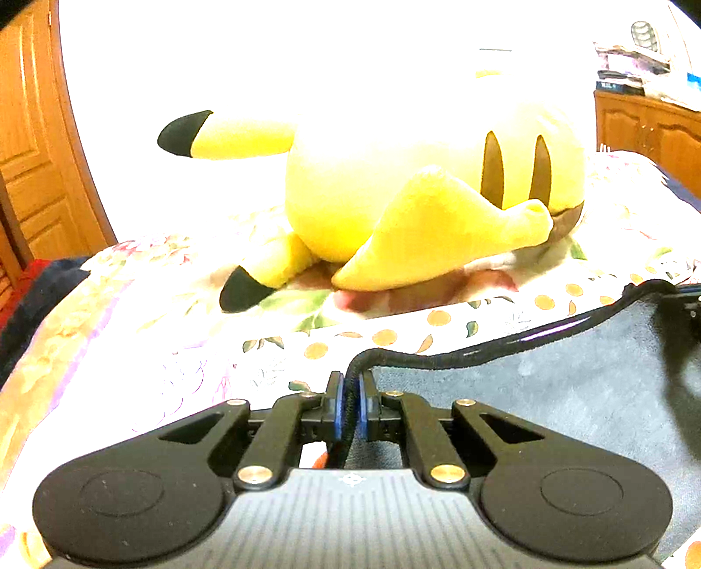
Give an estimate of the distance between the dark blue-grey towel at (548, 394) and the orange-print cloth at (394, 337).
around 13 cm
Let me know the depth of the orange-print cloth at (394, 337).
around 26 cm
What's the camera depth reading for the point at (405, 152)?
around 28 cm
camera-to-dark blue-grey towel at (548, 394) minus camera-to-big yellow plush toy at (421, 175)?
around -5 cm
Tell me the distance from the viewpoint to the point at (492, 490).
around 5 cm
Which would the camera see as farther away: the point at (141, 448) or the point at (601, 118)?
the point at (601, 118)
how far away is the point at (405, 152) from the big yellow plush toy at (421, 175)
around 8 cm
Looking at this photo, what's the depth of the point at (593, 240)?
around 35 cm
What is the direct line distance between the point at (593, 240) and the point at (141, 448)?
around 50 cm
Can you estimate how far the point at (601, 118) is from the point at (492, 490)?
around 189 cm
